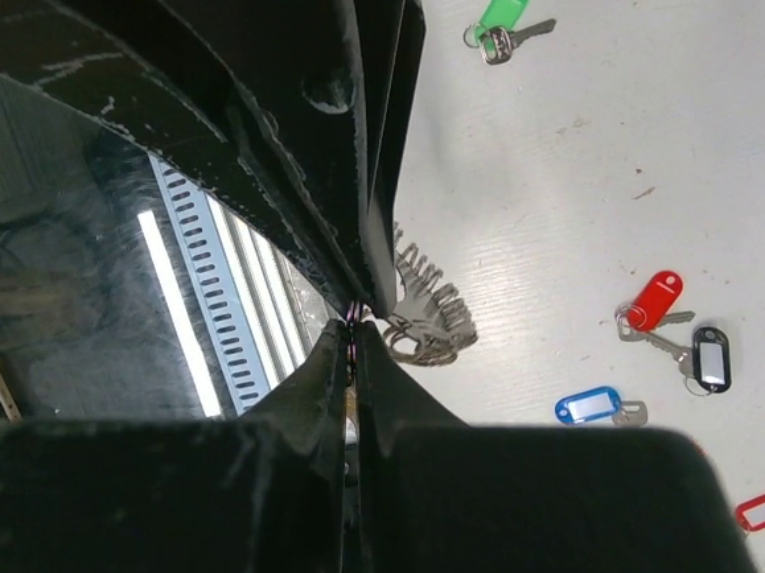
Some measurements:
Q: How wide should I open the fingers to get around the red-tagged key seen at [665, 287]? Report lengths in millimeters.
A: About 23 millimeters.
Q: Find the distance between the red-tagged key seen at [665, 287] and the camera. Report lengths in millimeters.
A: About 367 millimeters.
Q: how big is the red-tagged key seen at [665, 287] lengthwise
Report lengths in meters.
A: About 0.048 meters.
